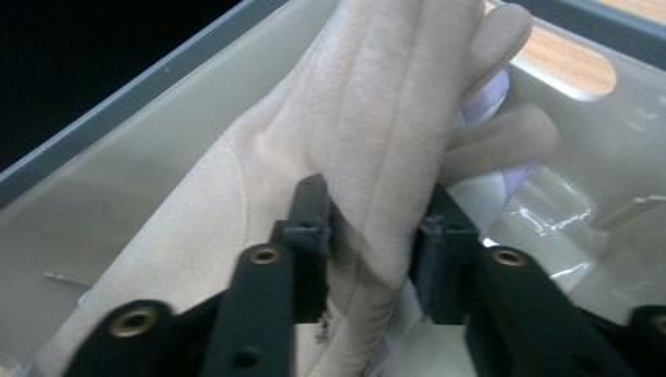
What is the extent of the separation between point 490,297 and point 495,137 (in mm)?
53

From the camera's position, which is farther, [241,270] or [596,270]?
[596,270]

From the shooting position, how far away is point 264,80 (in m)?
0.184

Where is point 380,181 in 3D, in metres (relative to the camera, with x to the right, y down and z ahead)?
(0.012, -0.002, 0.084)

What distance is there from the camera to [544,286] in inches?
2.42

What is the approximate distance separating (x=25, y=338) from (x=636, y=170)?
0.928 ft

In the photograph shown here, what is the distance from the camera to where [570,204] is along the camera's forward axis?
0.170m

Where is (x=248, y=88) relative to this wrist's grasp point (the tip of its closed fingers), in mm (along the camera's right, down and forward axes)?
(-53, -60, 70)

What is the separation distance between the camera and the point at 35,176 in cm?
15.7

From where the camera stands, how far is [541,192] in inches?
6.87

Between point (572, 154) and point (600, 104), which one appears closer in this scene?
point (600, 104)

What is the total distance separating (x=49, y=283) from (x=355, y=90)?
19.4 cm

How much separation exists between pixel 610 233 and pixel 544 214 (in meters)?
0.029

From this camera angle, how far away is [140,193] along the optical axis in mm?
186

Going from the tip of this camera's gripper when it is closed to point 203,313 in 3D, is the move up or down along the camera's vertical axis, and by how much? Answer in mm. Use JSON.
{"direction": "down", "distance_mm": 17}

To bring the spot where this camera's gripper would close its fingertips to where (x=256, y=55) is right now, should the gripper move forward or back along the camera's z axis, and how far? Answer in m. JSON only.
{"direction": "forward", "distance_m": 0.064}

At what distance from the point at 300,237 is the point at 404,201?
0.087ft

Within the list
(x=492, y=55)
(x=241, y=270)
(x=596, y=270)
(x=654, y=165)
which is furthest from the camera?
(x=596, y=270)

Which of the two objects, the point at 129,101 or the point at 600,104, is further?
the point at 129,101

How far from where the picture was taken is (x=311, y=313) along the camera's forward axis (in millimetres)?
81

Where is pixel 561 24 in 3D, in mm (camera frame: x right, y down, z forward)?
(77, -55, 114)

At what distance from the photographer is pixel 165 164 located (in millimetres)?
184

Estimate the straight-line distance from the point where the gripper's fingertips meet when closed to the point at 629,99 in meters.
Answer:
0.107

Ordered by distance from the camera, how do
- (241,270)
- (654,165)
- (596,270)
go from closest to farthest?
1. (241,270)
2. (654,165)
3. (596,270)

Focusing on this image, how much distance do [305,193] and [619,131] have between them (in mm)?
129

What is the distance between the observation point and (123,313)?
2.37 inches

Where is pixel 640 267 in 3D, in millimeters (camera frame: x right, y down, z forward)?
(140, 36, 155)
